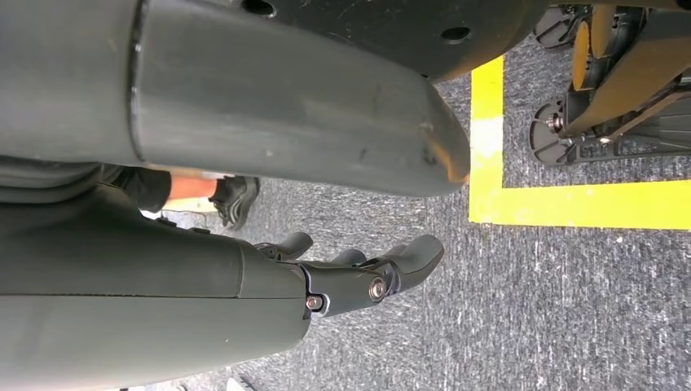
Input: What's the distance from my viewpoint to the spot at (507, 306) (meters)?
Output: Approx. 0.717 m
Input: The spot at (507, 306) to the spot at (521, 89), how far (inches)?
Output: Approx. 17.6 in
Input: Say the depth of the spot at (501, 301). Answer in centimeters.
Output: Approx. 72.7 cm
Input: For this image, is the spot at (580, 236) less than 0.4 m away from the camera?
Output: No
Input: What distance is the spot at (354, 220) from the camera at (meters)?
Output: Approx. 1.078 m
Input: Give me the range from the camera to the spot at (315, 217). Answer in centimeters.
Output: Approx. 123.1 cm
